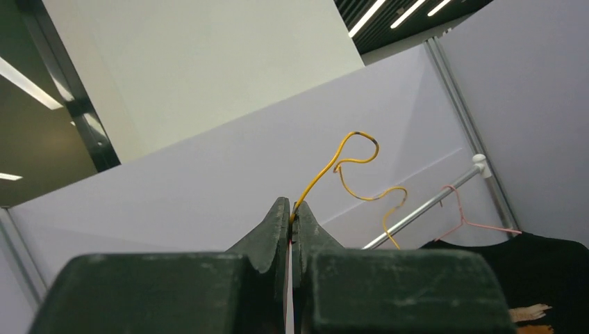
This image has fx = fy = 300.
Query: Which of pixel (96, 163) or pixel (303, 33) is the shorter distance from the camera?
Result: pixel (96, 163)
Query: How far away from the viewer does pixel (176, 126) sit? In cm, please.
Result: 83.5
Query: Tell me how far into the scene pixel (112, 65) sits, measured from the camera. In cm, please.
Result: 80.2
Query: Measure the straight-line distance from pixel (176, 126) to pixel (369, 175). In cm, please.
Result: 56.5
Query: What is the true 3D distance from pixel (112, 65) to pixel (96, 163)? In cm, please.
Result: 26.7
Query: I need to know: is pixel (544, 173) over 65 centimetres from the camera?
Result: Yes
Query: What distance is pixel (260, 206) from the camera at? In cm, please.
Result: 77.7
